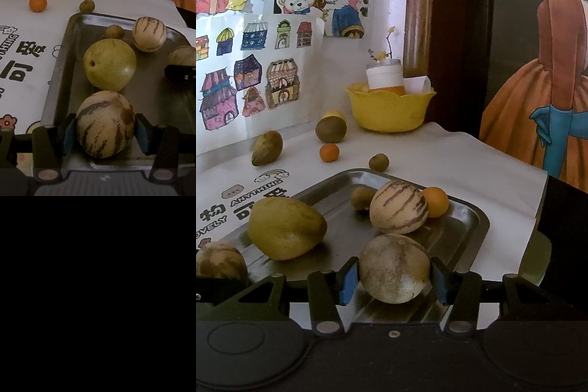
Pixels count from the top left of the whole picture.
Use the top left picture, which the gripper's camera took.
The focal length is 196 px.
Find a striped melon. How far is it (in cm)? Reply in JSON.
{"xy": [105, 124], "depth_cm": 12.8}
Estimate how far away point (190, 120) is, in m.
0.20
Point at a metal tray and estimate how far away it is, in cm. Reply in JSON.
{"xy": [61, 77], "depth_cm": 19.5}
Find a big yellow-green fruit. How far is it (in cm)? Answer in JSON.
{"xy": [109, 65], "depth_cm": 17.8}
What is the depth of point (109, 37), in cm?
28.0
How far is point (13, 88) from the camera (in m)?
0.18
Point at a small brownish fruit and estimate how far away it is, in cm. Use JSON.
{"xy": [114, 31], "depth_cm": 27.8}
